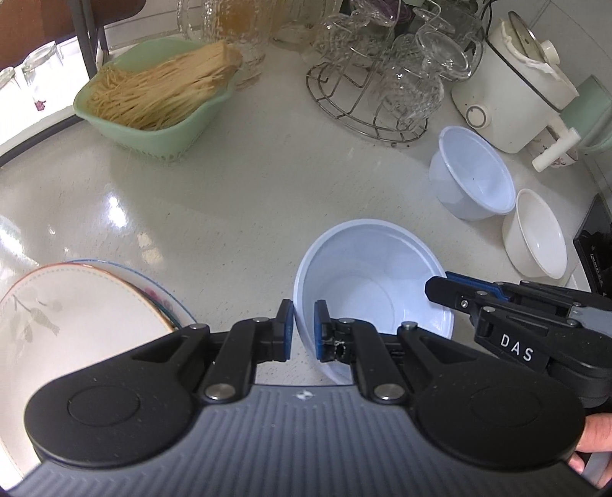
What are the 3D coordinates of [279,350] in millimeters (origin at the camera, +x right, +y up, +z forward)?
(-9, -40, 100)

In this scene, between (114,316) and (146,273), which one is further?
(146,273)

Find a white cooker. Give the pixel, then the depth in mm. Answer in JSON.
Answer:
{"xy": [513, 96], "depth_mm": 291}

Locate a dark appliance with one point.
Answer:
(593, 245)

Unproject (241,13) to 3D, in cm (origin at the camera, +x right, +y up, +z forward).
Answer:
(-6.9, 24.4, 23.3)

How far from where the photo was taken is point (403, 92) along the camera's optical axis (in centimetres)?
24.4

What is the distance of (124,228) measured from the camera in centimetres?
20.6

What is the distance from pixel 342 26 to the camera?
24.7 cm

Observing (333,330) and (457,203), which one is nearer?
(333,330)

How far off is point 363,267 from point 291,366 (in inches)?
3.57

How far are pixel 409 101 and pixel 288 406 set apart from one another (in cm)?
27.8

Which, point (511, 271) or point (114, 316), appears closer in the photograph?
point (114, 316)

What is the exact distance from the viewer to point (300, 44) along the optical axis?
13.82 inches

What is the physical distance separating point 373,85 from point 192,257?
1.070 ft

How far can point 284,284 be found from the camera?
22.1 centimetres

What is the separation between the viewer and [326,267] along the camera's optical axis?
0.198 meters

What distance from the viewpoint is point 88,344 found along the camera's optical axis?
0.510ft

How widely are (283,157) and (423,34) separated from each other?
183 millimetres

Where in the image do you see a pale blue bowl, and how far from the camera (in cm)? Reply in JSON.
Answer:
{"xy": [367, 291], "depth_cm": 21.5}

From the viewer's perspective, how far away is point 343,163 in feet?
0.930

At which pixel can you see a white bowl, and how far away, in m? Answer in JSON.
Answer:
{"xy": [536, 237], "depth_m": 0.305}
